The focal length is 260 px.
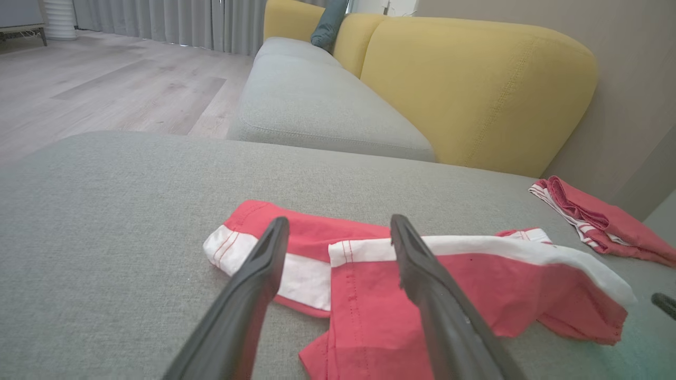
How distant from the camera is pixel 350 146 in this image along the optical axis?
64.3cm

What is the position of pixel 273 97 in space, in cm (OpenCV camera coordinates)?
(-17.8, -28.6, 70.7)

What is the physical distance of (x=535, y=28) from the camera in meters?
0.590

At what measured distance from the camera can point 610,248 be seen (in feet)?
1.113

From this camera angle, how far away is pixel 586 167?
662 mm

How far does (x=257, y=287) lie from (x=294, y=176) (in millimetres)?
281

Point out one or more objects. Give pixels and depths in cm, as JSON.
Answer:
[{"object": "yellow backrest", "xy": [475, 79], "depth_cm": 66.1}, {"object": "garment", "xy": [475, 285], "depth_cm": 19.2}]

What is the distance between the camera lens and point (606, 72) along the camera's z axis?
62.0 centimetres

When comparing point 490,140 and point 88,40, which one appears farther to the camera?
point 88,40

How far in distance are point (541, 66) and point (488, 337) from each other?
2.419ft

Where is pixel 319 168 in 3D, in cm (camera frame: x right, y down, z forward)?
(-2.7, -4.9, 38.3)

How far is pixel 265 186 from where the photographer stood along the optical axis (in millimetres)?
311

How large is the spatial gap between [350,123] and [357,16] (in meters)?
1.583

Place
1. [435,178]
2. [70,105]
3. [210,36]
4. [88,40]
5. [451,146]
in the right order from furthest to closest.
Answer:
1. [210,36]
2. [88,40]
3. [70,105]
4. [451,146]
5. [435,178]

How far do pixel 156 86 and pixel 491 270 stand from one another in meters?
2.109

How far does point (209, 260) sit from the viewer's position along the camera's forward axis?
19.7 centimetres

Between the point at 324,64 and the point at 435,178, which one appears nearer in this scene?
the point at 435,178

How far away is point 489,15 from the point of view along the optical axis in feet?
3.325
